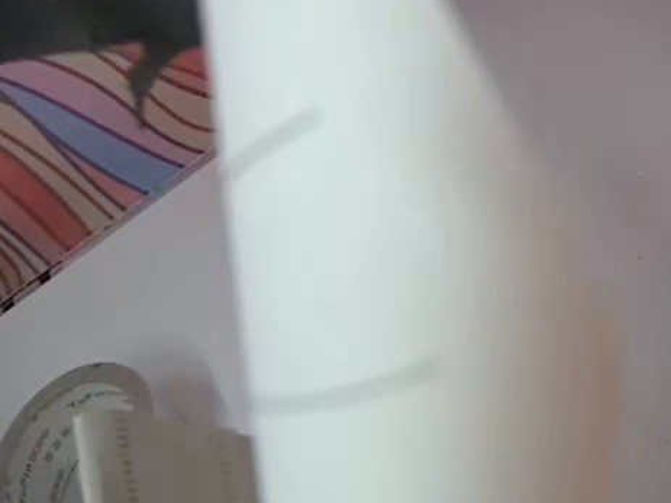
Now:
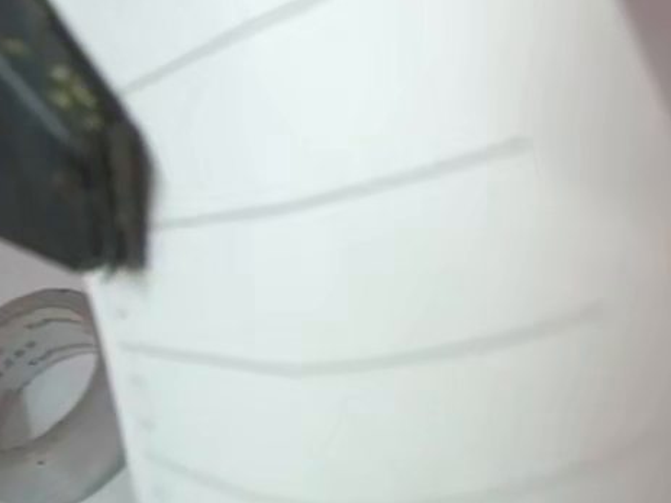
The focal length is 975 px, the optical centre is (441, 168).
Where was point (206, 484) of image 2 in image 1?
moved
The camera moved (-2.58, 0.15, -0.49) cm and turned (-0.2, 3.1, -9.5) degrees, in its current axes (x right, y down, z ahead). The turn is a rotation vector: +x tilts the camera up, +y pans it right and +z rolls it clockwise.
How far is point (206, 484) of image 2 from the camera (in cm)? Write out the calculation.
In image 1: it moved, so can't triangulate
Depth ≈ 9.1 cm
